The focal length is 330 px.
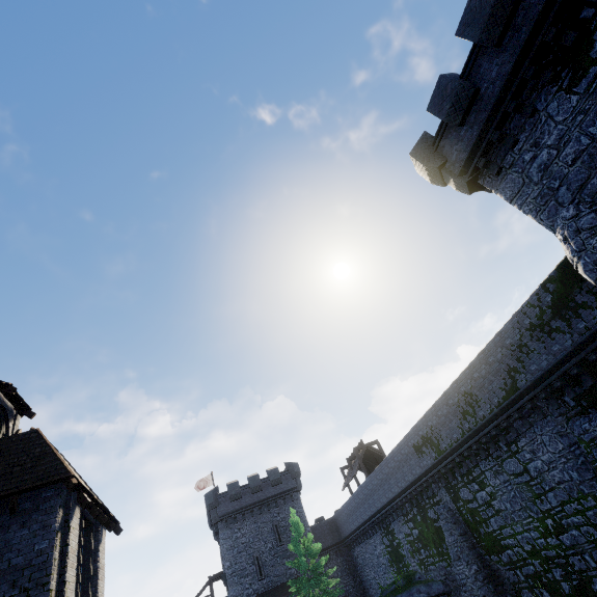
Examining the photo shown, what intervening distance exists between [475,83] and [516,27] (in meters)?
1.87

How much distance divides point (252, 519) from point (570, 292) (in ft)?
131

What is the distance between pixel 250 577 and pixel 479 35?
4687 cm

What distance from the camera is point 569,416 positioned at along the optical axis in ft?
48.5

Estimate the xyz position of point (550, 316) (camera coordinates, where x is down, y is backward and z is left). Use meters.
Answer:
(0.69, -14.22, -10.60)

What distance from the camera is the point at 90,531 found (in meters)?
13.9

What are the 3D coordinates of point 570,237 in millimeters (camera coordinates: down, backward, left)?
(-1927, -10340, -8387)

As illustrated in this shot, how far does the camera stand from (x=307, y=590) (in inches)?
1167

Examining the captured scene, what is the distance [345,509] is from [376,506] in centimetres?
873

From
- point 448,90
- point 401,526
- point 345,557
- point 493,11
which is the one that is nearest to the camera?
point 493,11

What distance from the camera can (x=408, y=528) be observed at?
1108 inches

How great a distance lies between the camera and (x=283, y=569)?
36859mm

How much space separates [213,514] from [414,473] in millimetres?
25719

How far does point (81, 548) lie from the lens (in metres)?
12.5

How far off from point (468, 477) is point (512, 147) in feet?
61.7

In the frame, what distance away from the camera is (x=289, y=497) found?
136 feet

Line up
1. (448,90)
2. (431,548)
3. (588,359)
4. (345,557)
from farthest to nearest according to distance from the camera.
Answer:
(345,557)
(431,548)
(588,359)
(448,90)

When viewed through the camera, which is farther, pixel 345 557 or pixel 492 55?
pixel 345 557

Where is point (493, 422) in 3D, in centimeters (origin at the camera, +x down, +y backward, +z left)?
(646, -1804, -1030)

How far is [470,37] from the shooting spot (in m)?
11.4

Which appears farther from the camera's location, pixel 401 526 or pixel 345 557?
pixel 345 557

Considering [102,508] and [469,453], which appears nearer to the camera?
[102,508]

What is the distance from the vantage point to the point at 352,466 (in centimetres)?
3842
